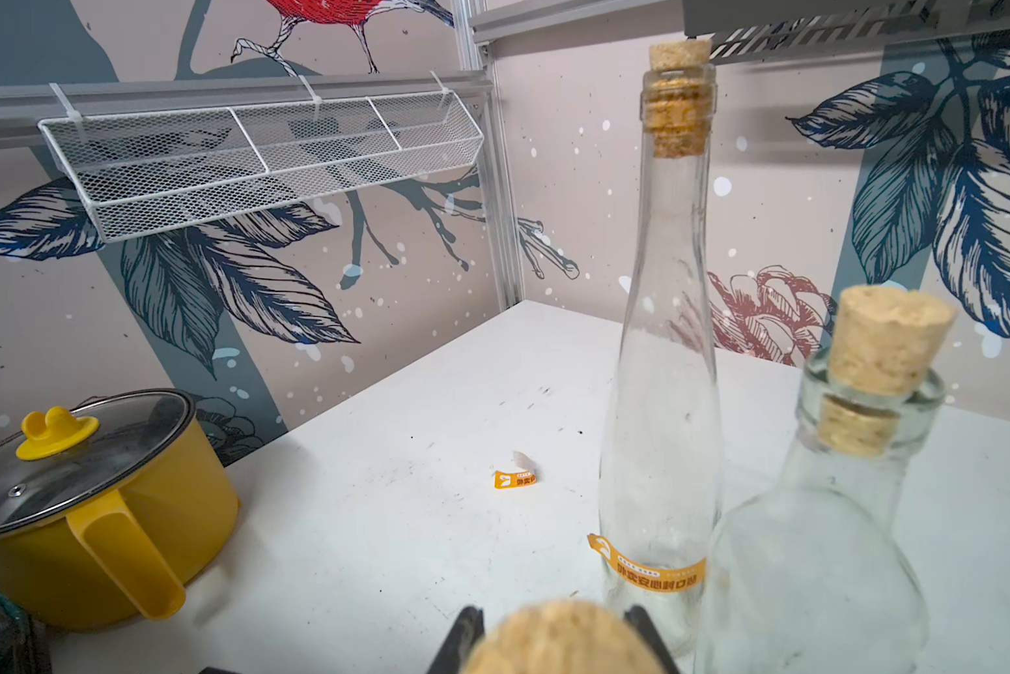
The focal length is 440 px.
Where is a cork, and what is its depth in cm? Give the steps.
Location: (680, 88)
Edges: (643, 99), (715, 99)
Span in pixels = 715 - 643 = 72 px
Real span ~ 2.7 cm
Distance from the camera = focal length * real span / span in pixels = 440 * 2.7 / 72 = 16.5 cm
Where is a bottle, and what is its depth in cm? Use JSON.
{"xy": [814, 621], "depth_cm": 12.7}
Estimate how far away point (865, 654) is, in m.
0.13
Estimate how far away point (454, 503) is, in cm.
44.2
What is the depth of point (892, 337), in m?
0.10
